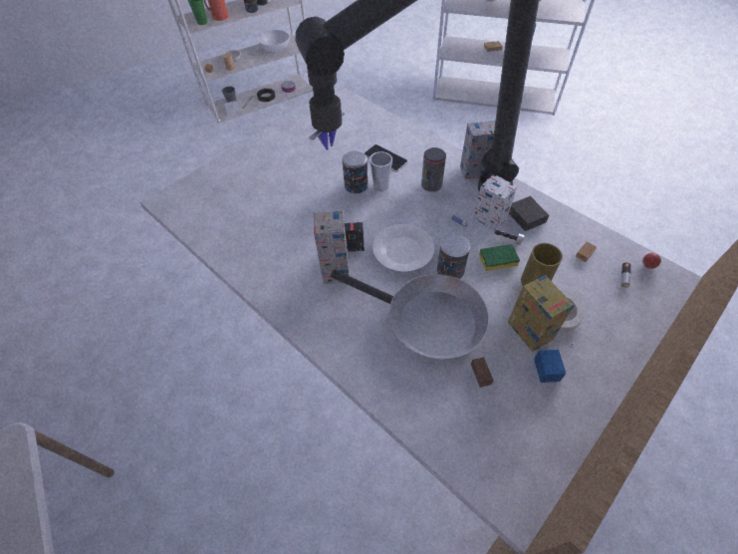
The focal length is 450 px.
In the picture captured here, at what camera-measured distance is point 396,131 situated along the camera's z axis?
1.587m

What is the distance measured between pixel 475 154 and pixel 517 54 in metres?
0.361

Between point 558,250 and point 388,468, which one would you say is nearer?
point 558,250

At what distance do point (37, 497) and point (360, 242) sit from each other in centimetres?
97.7

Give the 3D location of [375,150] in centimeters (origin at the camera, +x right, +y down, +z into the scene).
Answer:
(2.4, -41.8, 151.3)

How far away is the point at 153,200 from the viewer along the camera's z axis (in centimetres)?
141.4

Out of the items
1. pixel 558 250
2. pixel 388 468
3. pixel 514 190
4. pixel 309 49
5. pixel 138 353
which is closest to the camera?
pixel 309 49

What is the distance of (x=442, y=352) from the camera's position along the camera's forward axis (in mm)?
1074

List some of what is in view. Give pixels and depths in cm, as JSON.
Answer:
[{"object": "sponge", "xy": [499, 257], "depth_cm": 121.2}, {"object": "box", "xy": [476, 147], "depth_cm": 133.5}, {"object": "cup", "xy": [380, 172], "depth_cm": 134.0}]

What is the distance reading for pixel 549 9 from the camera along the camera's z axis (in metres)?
2.303

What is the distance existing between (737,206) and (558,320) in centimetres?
184.1

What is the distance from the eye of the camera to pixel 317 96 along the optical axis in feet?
3.128

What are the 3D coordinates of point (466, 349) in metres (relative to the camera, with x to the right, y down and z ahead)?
(0.229, 0.170, 1.058)

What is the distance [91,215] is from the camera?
2.241 metres

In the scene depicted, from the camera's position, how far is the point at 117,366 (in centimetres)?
175.5

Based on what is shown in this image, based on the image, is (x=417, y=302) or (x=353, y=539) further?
(x=353, y=539)

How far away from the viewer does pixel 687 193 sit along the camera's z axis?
7.267ft

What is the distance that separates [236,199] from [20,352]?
3.849 ft
